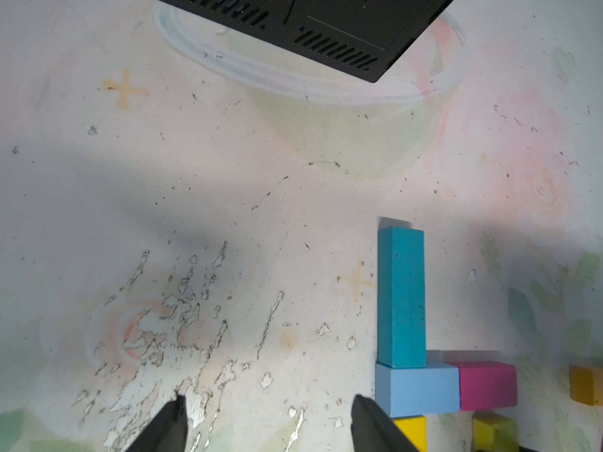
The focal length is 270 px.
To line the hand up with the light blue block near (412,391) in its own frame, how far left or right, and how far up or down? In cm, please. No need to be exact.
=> 9 right; 7 down
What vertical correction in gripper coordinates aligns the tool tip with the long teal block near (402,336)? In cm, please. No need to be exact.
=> 4 down
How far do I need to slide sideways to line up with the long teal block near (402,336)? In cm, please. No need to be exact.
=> 9 right
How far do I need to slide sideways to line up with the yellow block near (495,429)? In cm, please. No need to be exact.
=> 16 right
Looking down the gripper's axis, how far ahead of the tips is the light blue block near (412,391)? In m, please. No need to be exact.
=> 0.05
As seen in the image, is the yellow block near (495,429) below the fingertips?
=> yes
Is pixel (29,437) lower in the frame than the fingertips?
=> yes
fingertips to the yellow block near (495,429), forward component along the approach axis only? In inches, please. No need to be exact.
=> 2
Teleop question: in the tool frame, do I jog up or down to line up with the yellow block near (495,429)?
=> down
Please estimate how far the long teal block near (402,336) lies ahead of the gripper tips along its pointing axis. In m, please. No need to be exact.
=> 0.07
